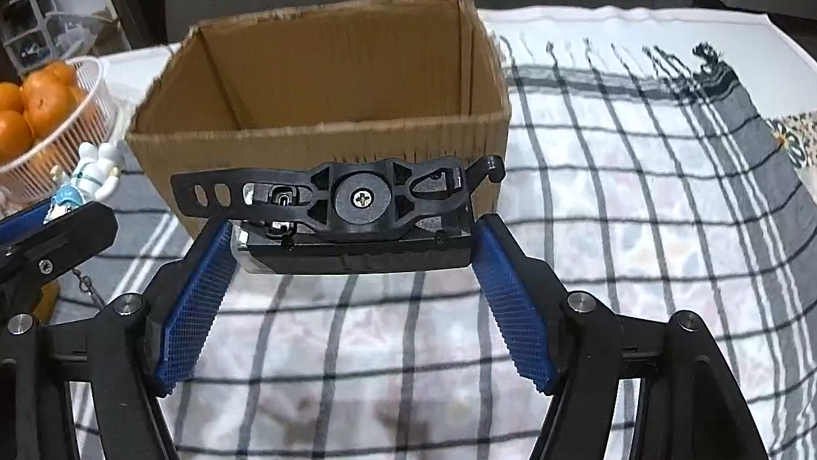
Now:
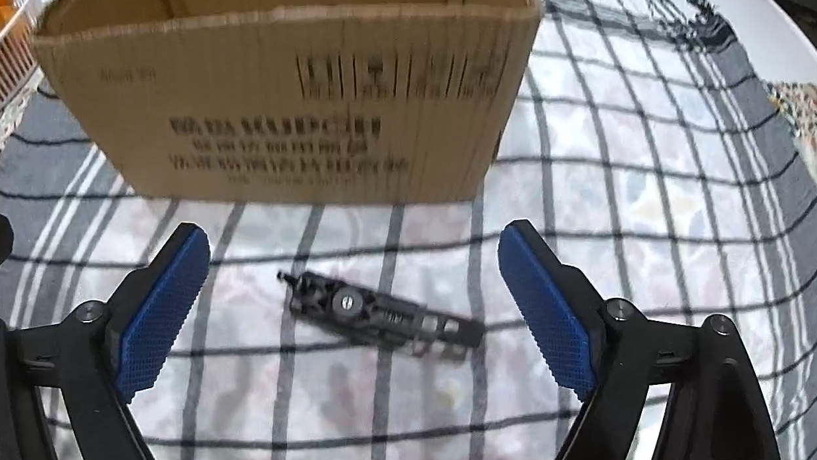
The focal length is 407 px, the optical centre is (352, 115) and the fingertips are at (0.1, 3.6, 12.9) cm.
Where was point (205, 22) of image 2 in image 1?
[269, 132]
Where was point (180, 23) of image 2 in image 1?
[250, 133]
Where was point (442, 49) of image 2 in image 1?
[436, 148]
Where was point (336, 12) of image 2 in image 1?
[359, 126]
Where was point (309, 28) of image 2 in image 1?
[341, 136]
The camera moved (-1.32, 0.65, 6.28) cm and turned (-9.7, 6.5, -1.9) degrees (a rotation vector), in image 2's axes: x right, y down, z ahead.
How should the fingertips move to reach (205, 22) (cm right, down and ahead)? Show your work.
Match in image 1: (269, 132)
Lens distortion: too large to triangulate
Depth by eye ≈ 13.8 cm
Right of the camera ≈ -5.3 cm
Down from the camera ≈ -3.4 cm
From the fingertips = (right, down, depth) − fingertips = (-5.3, -3.4, 13.8) − (0.1, 3.6, 12.9) = (-5.4, -7.0, 0.9) cm
Between the fingers? no
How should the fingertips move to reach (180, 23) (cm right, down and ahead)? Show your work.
Match in image 1: (250, 133)
Lens distortion: too large to triangulate
Depth by eye ≈ 13.8 cm
Right of the camera ≈ -6.3 cm
Down from the camera ≈ -3.4 cm
From the fingertips = (right, down, depth) − fingertips = (-6.3, -3.4, 13.8) − (0.1, 3.6, 12.9) = (-6.4, -7.0, 0.9) cm
Between the fingers? no
